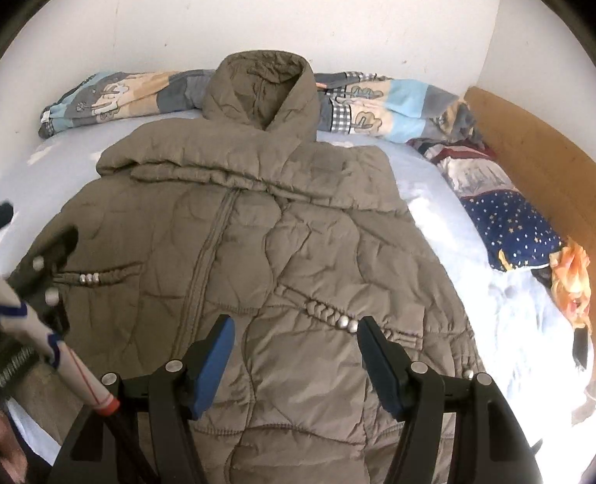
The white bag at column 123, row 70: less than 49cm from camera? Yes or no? I don't see any white bag in this image.
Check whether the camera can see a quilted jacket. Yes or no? yes
